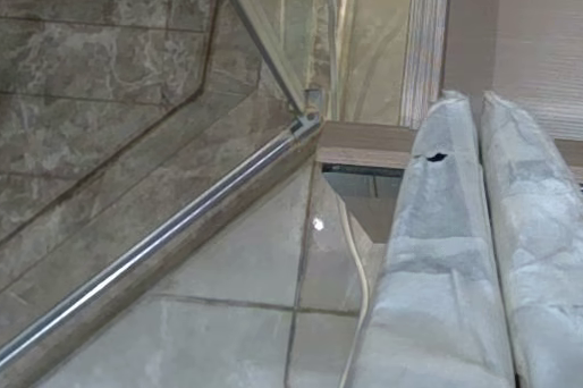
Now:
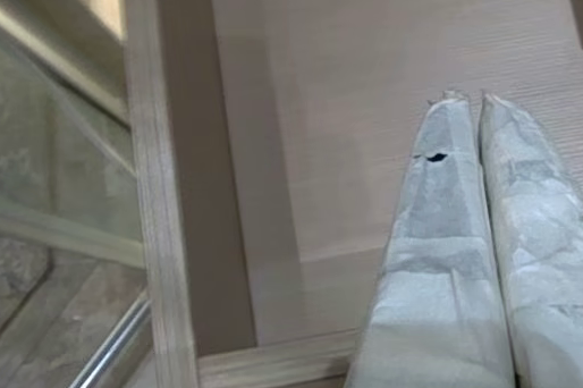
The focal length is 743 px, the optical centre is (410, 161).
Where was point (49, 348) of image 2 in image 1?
[184, 161]
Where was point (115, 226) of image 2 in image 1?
[290, 54]
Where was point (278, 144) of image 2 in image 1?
out of view
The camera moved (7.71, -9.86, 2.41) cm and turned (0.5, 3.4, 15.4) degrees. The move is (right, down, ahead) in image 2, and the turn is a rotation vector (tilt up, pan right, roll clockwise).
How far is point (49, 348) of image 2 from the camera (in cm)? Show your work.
In image 1: (184, 161)
Lens distortion: small
With the camera's turn undone = (184, 161) rotated by (-0.5, -3.4, -15.4) degrees = (145, 235)
Disparity in y = 235 - 348 = -113 px
Pixels from centre = 235 - 161 = 74 px
Depth = (focal length · move down - pixels from centre · move ahead) / disparity = (743 · (-9.86) - 74 · 2.41) / (-113) = (-7325.98 - 178.34) / (-113) = -7504.32 / (-113) = 66.4 cm
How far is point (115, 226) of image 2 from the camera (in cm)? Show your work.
In image 1: (290, 54)
Lens distortion: small
With the camera's turn undone = (290, 54) rotated by (-0.5, -3.4, -15.4) degrees = (221, 101)
Disparity in y = 101 - 226 = -125 px
Pixels from centre = 101 - 161 = -60 px
Depth = (focal length · move down - pixels from centre · move ahead) / disparity = (743 · (-9.86) - (-60) · 2.41) / (-125) = (-7325.98 - (-144.6)) / (-125) = -7181.38 / (-125) = 57.5 cm
